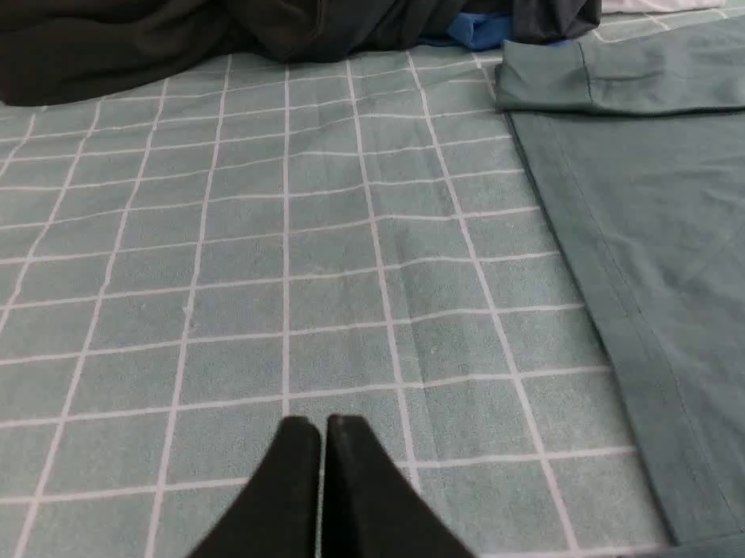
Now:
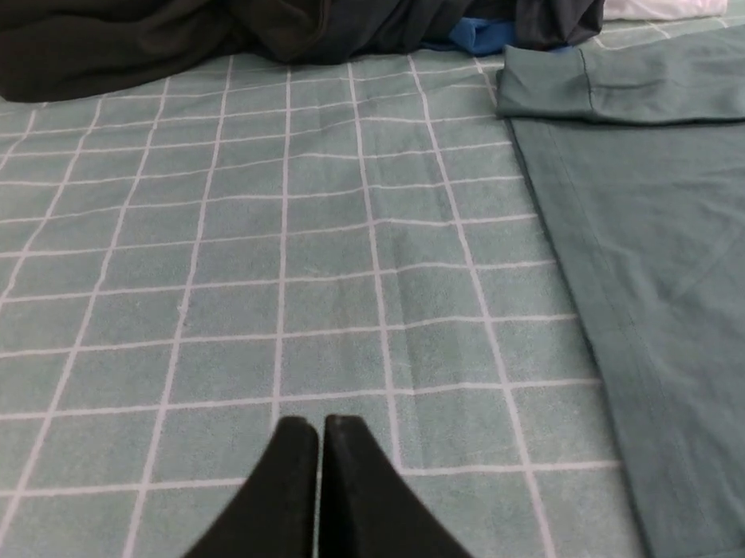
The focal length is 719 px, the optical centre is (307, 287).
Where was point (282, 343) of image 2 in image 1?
[289, 340]
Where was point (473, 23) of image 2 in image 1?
[471, 18]
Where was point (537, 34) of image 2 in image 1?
[535, 28]
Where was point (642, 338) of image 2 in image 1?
[650, 326]
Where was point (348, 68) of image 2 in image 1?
[347, 65]
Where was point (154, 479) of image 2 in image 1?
[169, 480]
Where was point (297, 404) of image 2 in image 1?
[306, 401]
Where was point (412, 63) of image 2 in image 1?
[411, 59]
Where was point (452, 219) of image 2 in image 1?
[454, 213]
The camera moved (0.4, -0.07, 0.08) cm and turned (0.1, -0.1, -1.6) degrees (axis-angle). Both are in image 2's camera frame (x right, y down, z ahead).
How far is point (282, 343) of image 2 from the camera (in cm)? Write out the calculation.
Match in image 1: (289, 340)
Lens distortion: small
With the camera's turn undone = (289, 340) rotated by (-0.1, 0.1, 1.6) degrees = (289, 341)
Parallax in x = 289 - 282 = 7 px, too small to triangulate
Depth by eye ≈ 32.9 cm
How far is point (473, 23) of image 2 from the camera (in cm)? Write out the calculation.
Match in image 1: (471, 18)
Lens distortion: small
With the camera's turn undone = (471, 18) rotated by (-0.1, 0.1, 1.6) degrees = (480, 24)
Parallax in x = 480 - 473 = 7 px, too small to triangulate
Depth by eye ≈ 53.9 cm
